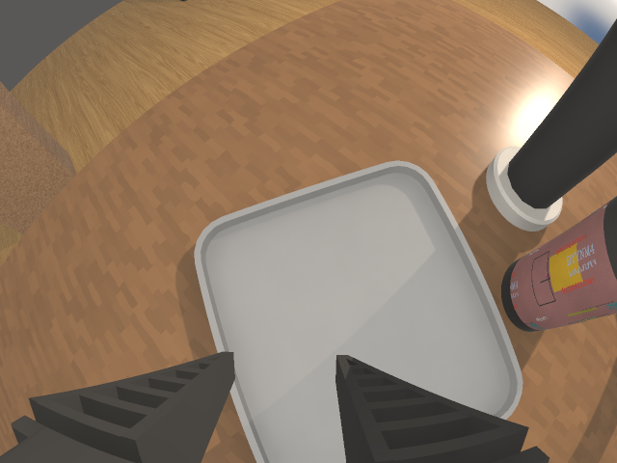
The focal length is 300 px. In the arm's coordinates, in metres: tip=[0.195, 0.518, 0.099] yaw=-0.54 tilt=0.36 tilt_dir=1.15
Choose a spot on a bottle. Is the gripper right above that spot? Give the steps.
Bottle: pixel (566, 276)
Going straight down, the gripper lands at: (301, 358)
Error right in the image ≈ 0.170 m
Error up in the image ≈ 0.035 m
Image right, in the arm's axes = (cos(yaw), sin(yaw)) = (cos(-0.54), sin(-0.54)) = (0.858, -0.514)
Image up, in the arm's axes = (-sin(yaw), cos(yaw)) = (0.514, 0.858)
Move = error right × image right + error up × image up = 0.170 × (0.858, -0.514) + 0.035 × (0.514, 0.858) = (0.164, -0.057) m
Target = tip + move = (0.195, 0.518) + (0.164, -0.057) = (0.359, 0.461) m
Distance to move = √(0.164² + (-0.057)²) = 0.174 m
Lined up (within 0.02 m)? 0.174 ≥ 0.02, so no
